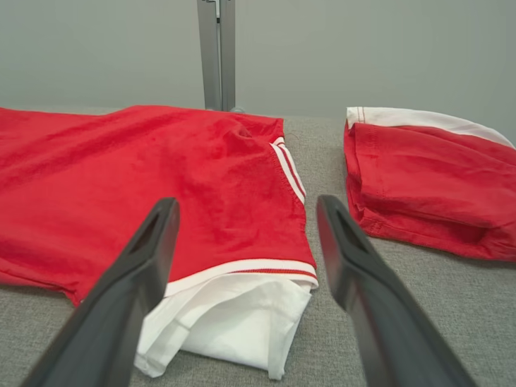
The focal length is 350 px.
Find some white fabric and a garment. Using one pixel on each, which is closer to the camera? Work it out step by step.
White fabric: at (390, 117), depth ≈ 33.3 cm
Garment: at (443, 186), depth ≈ 27.9 cm
Comparison: 27.9 < 33.3
Closer to the camera: garment
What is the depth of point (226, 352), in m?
0.195
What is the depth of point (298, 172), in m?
0.340
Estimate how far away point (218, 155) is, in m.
0.320
